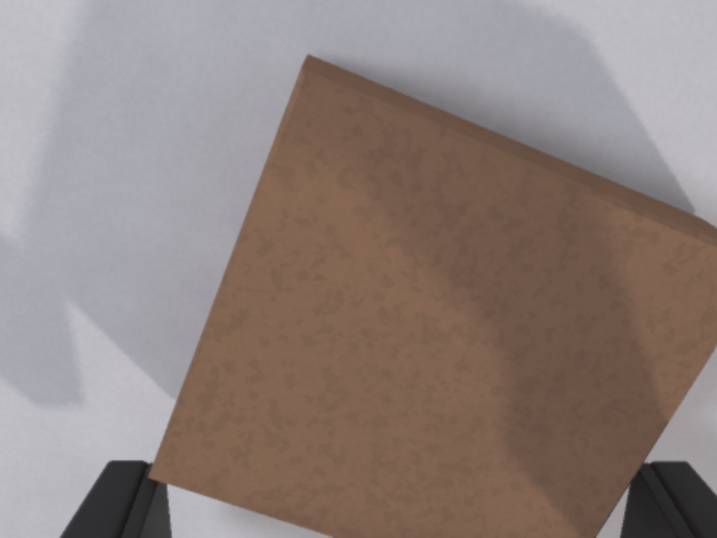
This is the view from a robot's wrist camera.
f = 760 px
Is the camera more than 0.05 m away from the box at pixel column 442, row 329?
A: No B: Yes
B: Yes
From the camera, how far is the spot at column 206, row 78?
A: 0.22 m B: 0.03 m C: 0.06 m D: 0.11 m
D: 0.11 m
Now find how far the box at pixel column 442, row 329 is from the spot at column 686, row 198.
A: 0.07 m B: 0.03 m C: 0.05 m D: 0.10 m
C: 0.05 m
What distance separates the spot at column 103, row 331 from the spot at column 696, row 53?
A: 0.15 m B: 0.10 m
B: 0.10 m
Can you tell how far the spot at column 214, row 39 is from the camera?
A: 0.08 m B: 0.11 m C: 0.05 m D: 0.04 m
B: 0.11 m
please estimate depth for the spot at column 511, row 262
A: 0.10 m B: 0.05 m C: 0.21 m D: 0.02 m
A: 0.10 m
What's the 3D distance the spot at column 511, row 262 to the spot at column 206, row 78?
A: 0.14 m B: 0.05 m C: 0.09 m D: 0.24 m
B: 0.05 m
